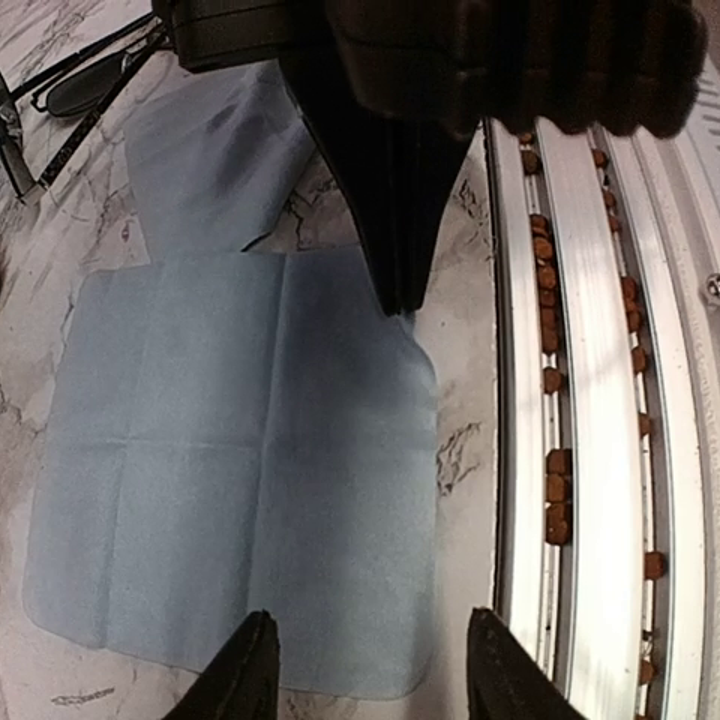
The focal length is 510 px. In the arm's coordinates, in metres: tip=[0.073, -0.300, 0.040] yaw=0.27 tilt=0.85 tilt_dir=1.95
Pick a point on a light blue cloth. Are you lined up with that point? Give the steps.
Light blue cloth: at (242, 450)
Where the gripper would land if it went straight down: (387, 621)
Error right in the picture ~ -0.041 m
Error up in the picture ~ 0.049 m
Picture right, in the arm's axes = (cos(yaw), sin(yaw)) = (cos(0.27), sin(0.27)) = (0.964, 0.267)
Picture up, in the arm's axes = (-sin(yaw), cos(yaw)) = (-0.267, 0.964)
Move = error right * picture right + error up * picture up = -0.041 * (0.964, 0.267) + 0.049 * (-0.267, 0.964) = (-0.053, 0.036) m
Target = tip + move = (0.073, -0.300) + (-0.053, 0.036) = (0.020, -0.264) m
Length of the move = sqrt((-0.053)**2 + 0.036**2) = 0.064 m
Lined up (within 0.02 m)? 0.064 >= 0.02, so no
